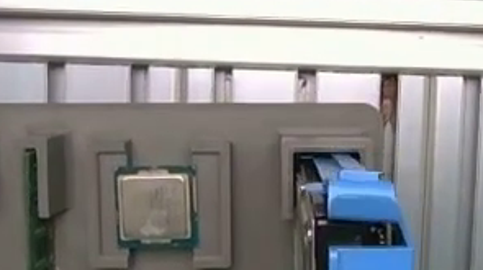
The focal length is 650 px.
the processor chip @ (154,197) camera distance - 29.1 cm
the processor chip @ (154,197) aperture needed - 3.4 cm
